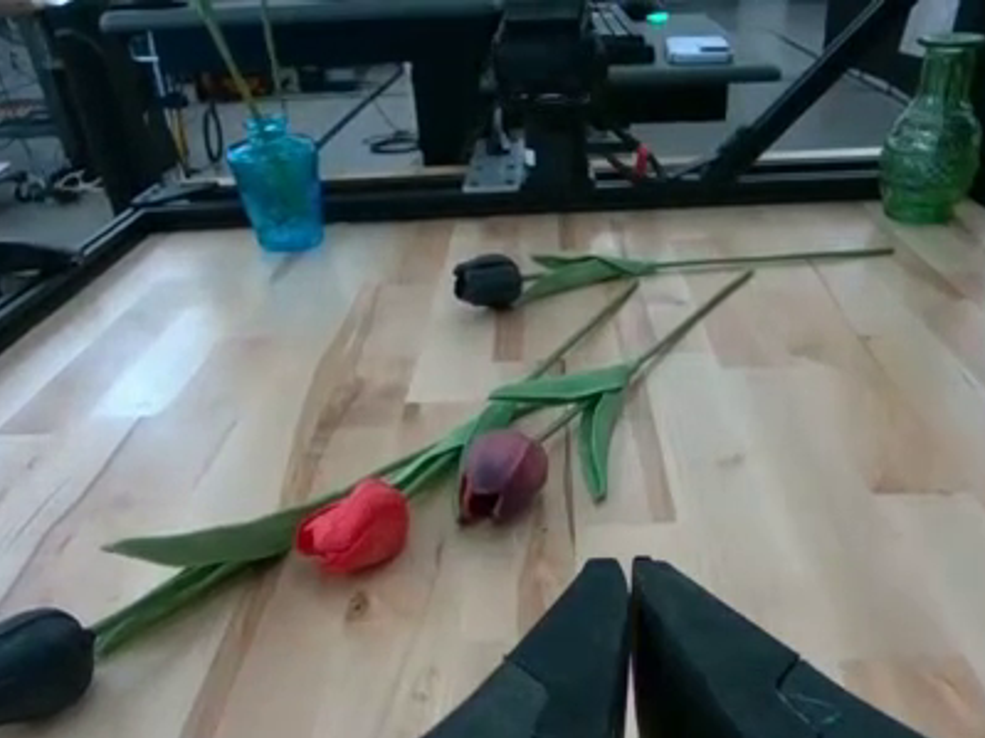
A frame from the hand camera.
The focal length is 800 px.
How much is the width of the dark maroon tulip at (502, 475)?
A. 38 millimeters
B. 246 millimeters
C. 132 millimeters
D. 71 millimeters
A
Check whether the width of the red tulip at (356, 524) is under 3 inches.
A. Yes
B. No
A
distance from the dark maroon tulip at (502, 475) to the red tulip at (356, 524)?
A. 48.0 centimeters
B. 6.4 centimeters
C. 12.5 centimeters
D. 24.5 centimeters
B
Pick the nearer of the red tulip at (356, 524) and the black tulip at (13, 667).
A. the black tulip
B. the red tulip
A
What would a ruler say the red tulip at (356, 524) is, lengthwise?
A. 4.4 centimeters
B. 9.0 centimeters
A
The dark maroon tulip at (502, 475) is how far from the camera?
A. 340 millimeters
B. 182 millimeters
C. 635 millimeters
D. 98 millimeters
A
